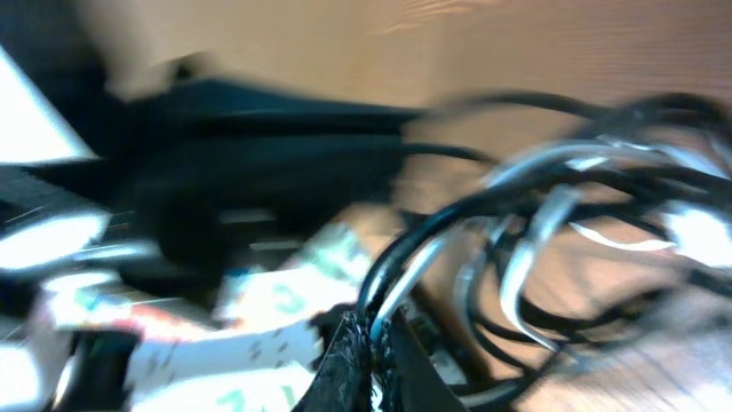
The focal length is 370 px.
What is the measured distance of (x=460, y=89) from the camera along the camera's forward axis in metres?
0.47

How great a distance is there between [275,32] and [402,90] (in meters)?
0.35

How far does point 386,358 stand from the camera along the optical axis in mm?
70

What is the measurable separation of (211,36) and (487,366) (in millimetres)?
803

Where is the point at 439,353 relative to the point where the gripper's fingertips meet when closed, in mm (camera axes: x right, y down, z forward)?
(91, 140, 341)

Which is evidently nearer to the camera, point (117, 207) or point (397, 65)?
point (117, 207)

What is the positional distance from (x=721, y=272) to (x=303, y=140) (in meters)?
0.24

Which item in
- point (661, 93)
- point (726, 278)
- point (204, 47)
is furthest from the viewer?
point (204, 47)

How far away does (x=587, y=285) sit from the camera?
0.938 ft

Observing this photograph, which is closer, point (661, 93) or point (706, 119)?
point (706, 119)

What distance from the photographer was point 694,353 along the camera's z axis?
0.709 ft

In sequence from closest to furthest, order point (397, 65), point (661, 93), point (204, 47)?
point (661, 93)
point (397, 65)
point (204, 47)

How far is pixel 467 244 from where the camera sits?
0.44m

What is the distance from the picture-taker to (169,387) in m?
0.38

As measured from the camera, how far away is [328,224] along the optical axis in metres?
0.14

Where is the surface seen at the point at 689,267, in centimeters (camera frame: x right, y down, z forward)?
(19.6, 3.8, 22.1)

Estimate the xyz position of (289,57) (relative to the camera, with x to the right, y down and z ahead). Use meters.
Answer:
(-0.165, -0.332, 0.839)

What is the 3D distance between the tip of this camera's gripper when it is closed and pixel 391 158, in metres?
0.06

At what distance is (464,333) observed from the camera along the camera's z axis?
1.436 ft

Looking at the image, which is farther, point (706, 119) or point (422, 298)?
point (422, 298)

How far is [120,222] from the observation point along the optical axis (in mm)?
113

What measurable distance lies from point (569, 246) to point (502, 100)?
6.79 inches

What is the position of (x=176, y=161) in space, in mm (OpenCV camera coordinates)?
(-58, -13, 115)

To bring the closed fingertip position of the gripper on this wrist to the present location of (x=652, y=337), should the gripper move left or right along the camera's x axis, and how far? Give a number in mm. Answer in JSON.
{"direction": "right", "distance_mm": 189}

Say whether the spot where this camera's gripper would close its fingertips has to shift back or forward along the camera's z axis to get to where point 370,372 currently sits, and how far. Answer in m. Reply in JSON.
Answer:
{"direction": "back", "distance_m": 0.027}

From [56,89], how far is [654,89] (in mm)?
316

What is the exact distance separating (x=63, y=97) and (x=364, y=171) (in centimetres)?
8.6
